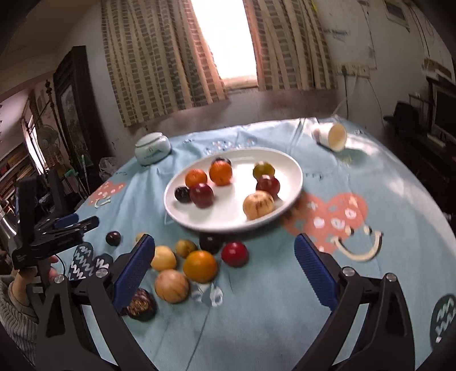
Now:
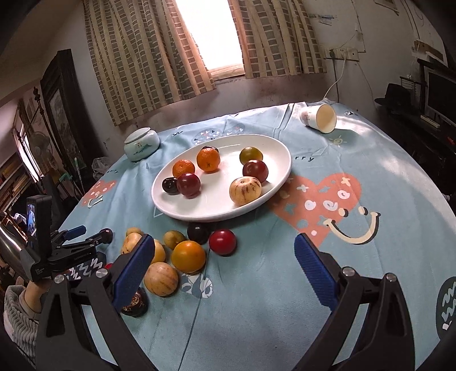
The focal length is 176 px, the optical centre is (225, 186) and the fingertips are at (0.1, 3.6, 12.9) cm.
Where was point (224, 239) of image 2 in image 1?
[236, 251]
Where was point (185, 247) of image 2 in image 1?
[198, 257]
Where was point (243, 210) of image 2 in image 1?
[255, 224]
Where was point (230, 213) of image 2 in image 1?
[242, 226]
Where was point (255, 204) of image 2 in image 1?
[267, 219]
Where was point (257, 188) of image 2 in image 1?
[270, 204]
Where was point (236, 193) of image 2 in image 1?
[250, 208]
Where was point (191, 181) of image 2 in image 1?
[204, 191]
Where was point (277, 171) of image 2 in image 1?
[289, 187]
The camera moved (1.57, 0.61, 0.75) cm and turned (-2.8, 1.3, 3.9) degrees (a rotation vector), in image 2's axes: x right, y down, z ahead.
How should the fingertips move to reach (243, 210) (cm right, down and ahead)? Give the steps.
Same point in image 1: (255, 224)
Lens distortion: too large to triangulate
Estimated depth ≈ 20.9 cm
Right of the camera = (x − centre x) × depth / focal length = (243 − 225) × 20.9 / 176 = 2.1 cm
Down from the camera = (y − centre y) × depth / focal length = (210 − 186) × 20.9 / 176 = 2.8 cm
Offset = (right, down, depth) − fingertips = (2.1, 2.8, 20.9) − (0.1, 3.6, 12.9) = (2.0, -0.8, 8.0) cm
If I closed now, would that point be between the fingertips? no
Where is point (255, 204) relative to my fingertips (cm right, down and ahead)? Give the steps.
Same point in image 1: (267, 219)
Lens distortion: too large to triangulate
Estimated depth ≈ 21.1 cm
Right of the camera = (x − centre x) × depth / focal length = (255 − 225) × 21.1 / 176 = 3.6 cm
Down from the camera = (y − centre y) × depth / focal length = (204 − 186) × 21.1 / 176 = 2.2 cm
Offset = (right, down, depth) − fingertips = (3.6, 2.2, 21.1) − (0.1, 3.6, 12.9) = (3.5, -1.4, 8.2) cm
If I closed now, would that point be between the fingertips? no
